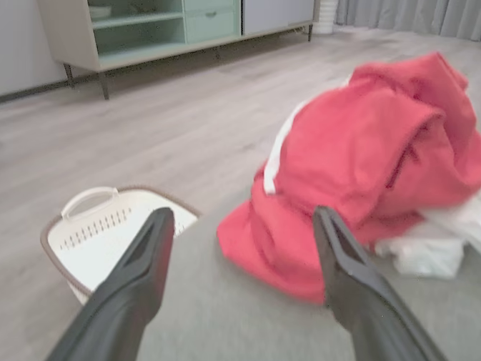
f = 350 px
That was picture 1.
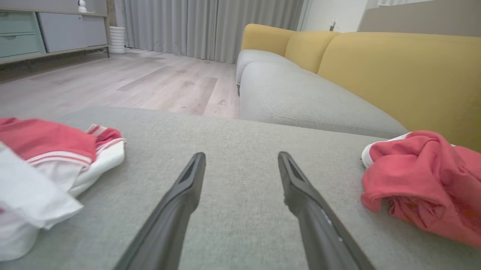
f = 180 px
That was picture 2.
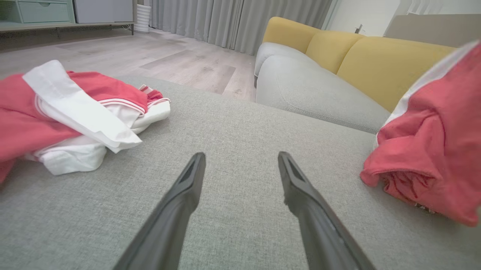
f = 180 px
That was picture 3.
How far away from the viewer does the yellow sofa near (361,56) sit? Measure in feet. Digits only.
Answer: 4.0
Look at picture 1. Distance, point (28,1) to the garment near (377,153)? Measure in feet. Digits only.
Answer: 6.2
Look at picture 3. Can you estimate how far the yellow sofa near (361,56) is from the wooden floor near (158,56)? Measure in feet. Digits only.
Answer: 6.0
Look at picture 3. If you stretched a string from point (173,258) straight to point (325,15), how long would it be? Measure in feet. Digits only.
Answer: 13.1
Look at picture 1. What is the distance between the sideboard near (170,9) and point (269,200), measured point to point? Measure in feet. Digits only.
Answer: 6.1
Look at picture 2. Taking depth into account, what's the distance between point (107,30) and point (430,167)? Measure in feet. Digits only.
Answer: 10.2
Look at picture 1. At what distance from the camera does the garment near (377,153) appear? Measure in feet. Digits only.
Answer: 0.7
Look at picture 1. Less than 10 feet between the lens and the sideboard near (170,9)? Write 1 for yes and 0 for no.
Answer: 1
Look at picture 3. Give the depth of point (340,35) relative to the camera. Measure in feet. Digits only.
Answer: 5.4
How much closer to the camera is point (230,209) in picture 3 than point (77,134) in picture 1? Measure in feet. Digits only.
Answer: 3.8
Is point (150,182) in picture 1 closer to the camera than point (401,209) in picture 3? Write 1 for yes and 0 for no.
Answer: 0
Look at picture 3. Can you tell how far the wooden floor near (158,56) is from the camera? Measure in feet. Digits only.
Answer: 6.1
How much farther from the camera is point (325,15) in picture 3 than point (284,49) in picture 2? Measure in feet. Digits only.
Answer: 1.7
